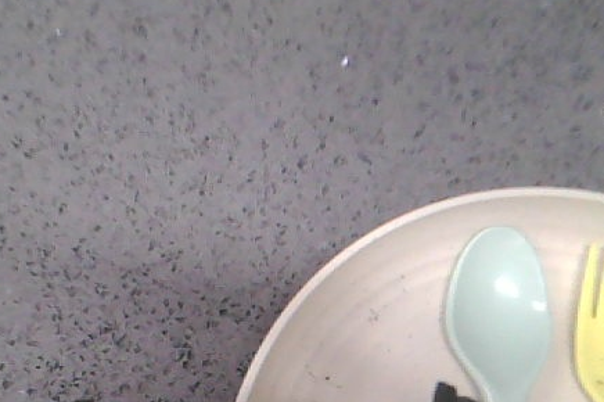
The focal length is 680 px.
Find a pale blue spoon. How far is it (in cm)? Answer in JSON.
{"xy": [498, 316], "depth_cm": 22.4}
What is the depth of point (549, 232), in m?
0.23
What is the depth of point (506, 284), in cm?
22.6
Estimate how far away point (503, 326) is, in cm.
22.3
